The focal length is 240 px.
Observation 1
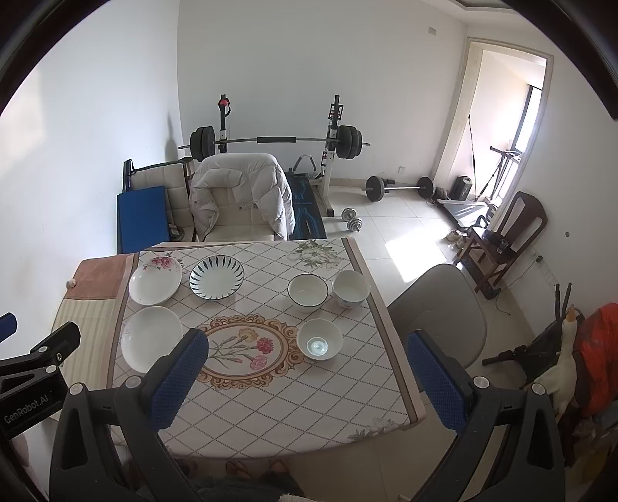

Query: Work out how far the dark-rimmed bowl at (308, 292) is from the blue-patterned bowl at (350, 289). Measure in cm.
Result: ~13.0cm
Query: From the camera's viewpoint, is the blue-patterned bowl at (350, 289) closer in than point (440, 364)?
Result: no
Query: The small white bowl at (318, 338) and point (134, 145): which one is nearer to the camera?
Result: the small white bowl at (318, 338)
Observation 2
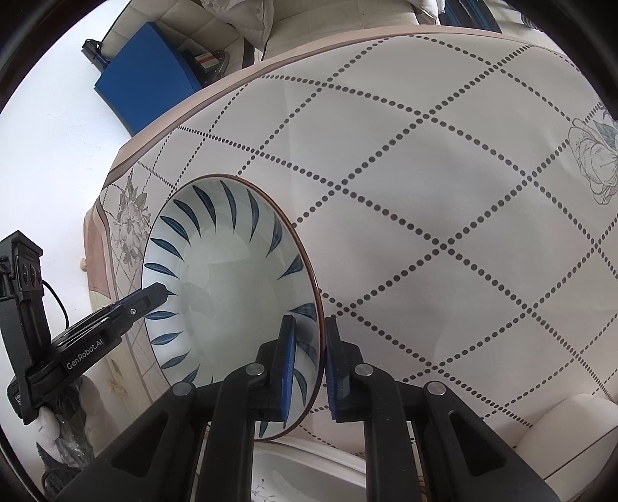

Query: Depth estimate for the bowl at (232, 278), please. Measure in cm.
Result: ~15.5cm
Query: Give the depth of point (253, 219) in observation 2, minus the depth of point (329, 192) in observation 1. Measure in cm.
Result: -239.1cm
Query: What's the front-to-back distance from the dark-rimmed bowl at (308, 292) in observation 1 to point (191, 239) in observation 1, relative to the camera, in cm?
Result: ~55.6cm
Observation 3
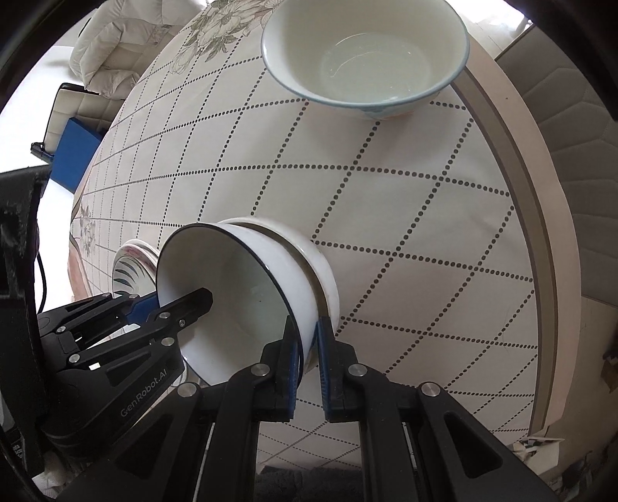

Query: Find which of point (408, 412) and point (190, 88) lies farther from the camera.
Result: point (190, 88)
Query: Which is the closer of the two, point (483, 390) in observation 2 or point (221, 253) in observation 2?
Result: point (483, 390) in observation 2
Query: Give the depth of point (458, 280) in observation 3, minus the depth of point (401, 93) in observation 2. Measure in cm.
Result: 4.9cm
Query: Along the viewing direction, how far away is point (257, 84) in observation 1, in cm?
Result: ~170.0cm
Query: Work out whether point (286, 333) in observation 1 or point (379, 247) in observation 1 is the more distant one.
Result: point (379, 247) in observation 1
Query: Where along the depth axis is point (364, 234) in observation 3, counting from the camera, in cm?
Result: ~16.3cm
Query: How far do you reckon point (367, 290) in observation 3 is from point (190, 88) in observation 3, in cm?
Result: ~27.6cm
